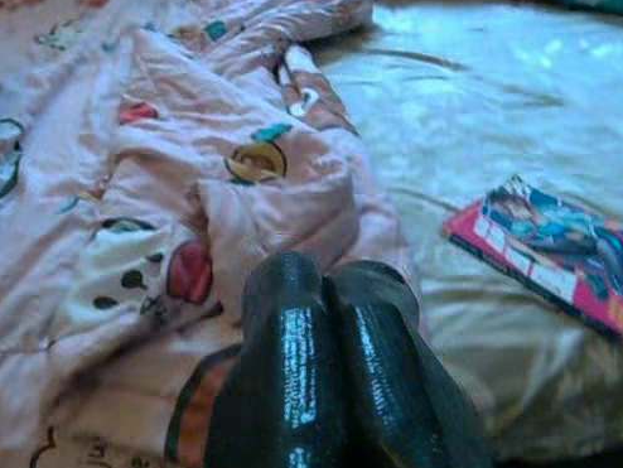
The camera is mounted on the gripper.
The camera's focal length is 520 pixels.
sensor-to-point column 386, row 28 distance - 1.080 m
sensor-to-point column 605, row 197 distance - 0.644 m
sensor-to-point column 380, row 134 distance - 0.756 m
